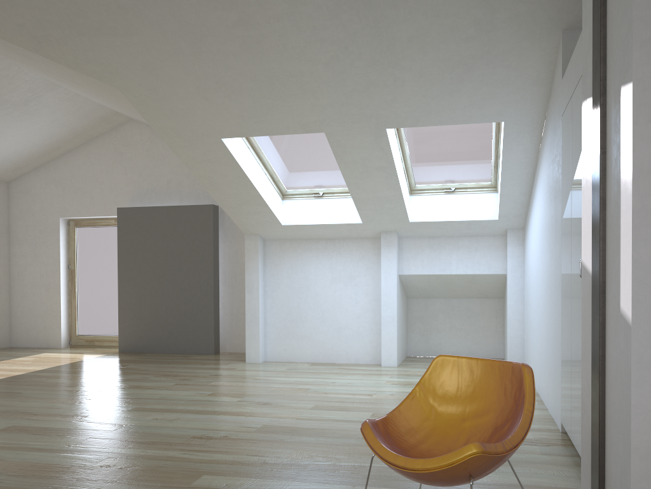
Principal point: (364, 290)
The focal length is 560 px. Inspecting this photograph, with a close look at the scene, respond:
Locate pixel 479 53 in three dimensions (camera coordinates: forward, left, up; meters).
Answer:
(4.25, -0.86, 1.79)

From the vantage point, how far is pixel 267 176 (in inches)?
264

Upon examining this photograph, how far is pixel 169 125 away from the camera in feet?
17.6

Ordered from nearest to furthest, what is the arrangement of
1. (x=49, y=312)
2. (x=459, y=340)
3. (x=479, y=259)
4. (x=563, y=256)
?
1. (x=563, y=256)
2. (x=479, y=259)
3. (x=459, y=340)
4. (x=49, y=312)

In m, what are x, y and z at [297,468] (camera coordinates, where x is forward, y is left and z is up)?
(3.27, 0.39, -1.03)

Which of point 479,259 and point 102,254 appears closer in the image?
point 479,259

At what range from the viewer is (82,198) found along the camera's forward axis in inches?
362

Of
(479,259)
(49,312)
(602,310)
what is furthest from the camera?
(49,312)

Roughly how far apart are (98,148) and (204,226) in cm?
244

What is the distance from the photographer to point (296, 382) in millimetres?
6093

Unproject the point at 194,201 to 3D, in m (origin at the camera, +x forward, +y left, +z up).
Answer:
(8.80, 2.65, 1.40)

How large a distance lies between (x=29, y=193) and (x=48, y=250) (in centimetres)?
101

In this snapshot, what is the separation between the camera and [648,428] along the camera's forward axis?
5.12ft

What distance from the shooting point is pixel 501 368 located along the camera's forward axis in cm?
261

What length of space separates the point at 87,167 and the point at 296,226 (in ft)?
14.1

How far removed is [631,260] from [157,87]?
4.48 metres

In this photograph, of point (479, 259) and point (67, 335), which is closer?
point (479, 259)

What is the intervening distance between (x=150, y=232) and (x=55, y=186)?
212 centimetres

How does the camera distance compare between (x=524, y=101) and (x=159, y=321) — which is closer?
(x=524, y=101)

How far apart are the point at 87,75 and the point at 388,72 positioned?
2.56 metres

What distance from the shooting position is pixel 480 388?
105 inches

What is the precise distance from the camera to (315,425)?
4.26 metres

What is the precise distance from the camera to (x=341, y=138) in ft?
17.6
